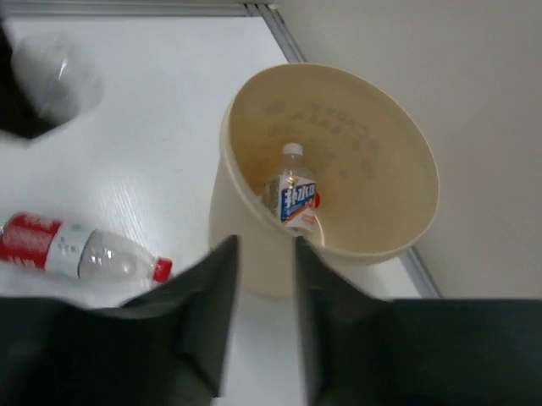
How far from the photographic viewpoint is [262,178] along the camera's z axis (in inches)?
20.23

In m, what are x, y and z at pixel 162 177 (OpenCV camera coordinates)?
(-0.184, -0.037, 0.525)

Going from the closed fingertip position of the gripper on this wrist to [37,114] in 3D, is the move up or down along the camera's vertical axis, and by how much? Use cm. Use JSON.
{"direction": "up", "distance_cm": 8.7}

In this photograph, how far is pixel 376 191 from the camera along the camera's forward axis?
1.494 feet

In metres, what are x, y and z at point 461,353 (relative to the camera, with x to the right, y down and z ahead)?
(0.017, 0.014, 0.031)

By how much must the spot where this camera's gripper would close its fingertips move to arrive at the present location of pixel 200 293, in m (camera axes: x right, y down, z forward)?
(-0.014, 0.004, -0.066)

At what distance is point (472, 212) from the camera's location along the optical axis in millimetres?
502

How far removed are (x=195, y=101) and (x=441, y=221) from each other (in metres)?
0.483

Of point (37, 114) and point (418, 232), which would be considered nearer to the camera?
point (37, 114)

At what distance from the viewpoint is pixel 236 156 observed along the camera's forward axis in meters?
0.428

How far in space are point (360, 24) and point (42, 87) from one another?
549mm

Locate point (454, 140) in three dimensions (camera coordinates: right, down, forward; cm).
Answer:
(26.7, -9.1, 50.2)

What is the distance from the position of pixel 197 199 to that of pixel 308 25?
1.603 ft

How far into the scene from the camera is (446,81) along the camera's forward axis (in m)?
0.492

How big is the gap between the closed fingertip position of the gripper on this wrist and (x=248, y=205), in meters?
0.138

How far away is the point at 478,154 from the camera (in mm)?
474

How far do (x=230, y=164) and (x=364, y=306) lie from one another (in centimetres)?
23.0

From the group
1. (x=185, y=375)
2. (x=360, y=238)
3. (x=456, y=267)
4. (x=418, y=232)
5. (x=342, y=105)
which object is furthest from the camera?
(x=456, y=267)

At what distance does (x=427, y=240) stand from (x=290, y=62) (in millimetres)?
479

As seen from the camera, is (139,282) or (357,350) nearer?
(357,350)

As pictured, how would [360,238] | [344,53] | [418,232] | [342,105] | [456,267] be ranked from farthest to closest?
[344,53], [456,267], [360,238], [342,105], [418,232]

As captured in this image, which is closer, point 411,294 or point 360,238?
point 360,238

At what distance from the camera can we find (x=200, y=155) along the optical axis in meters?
0.564

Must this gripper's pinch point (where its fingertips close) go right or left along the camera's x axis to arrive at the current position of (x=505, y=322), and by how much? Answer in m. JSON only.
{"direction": "right", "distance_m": 0.028}

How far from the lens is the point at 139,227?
479 millimetres

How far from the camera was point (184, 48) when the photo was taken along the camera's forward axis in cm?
66.5

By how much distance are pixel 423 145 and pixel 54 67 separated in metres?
0.370
